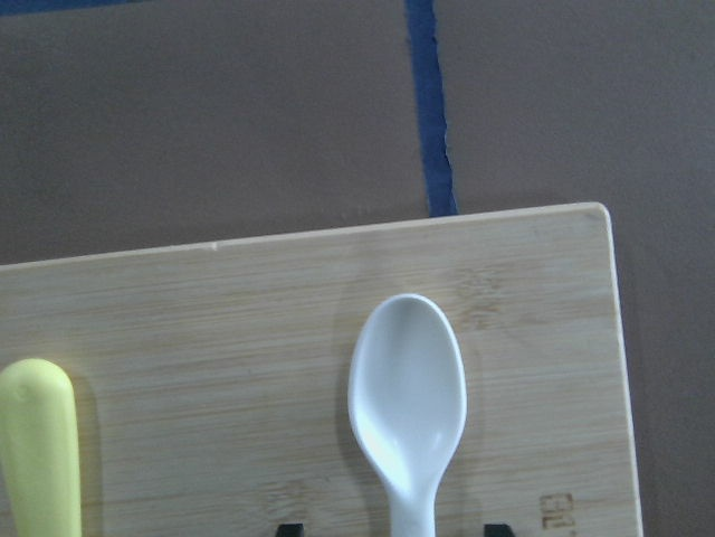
### What depth would a depth sensor at the camera report for pixel (x=479, y=219), in meters?
~0.16 m.

### What depth would a depth sensor at the camera report for pixel (x=640, y=77), in meters?
~0.17 m.

### What depth would a depth sensor at the camera report for pixel (x=666, y=307), in meters?
~0.17 m.

### What depth would a depth sensor at the camera report for pixel (x=286, y=395), in meters?
~0.15 m.

